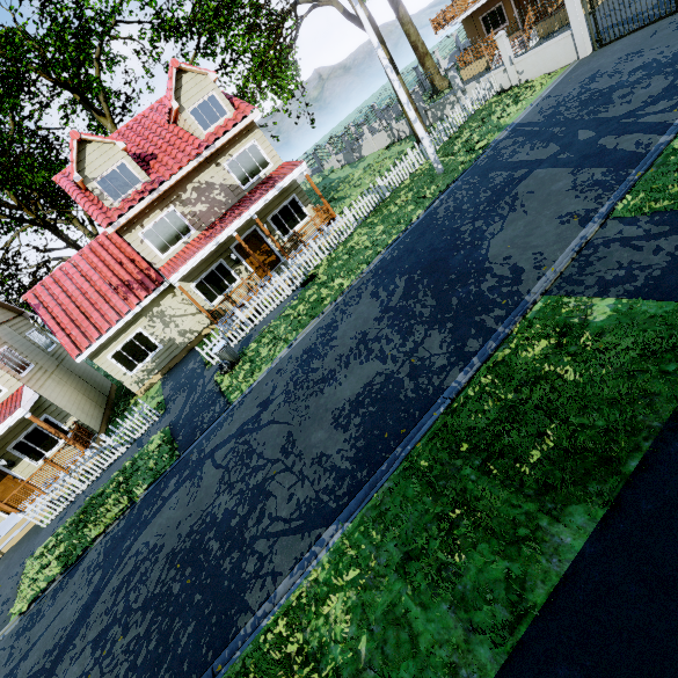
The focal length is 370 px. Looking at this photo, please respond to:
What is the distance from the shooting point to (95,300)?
1747 cm

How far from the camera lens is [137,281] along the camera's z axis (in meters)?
17.8

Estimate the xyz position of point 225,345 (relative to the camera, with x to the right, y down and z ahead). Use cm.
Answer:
(-413, 27, 1355)

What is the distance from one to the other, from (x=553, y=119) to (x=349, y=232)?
8584 mm

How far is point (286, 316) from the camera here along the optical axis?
14553 mm

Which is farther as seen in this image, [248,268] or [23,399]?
[248,268]

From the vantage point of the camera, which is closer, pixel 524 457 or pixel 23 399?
pixel 524 457

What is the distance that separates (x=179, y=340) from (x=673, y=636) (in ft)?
63.2

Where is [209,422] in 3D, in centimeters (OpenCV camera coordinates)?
(-420, 271, 1203)

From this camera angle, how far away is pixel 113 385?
23.8 m

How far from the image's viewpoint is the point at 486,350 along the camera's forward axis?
272 inches

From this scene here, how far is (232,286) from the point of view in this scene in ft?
60.9

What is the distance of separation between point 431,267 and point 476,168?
6130mm

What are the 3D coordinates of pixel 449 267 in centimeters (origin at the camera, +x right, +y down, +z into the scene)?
(294, -191, 989)

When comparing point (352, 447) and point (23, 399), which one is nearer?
point (352, 447)

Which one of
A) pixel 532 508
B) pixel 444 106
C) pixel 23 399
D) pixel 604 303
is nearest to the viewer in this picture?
pixel 532 508

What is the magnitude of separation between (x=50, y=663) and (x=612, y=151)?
57.5 ft

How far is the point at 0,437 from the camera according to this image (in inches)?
610

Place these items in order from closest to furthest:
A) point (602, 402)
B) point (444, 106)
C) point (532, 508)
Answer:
point (532, 508) → point (602, 402) → point (444, 106)

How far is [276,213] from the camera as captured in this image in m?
18.9

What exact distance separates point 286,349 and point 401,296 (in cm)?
441

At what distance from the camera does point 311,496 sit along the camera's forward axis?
6894 millimetres

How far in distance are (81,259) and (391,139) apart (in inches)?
867
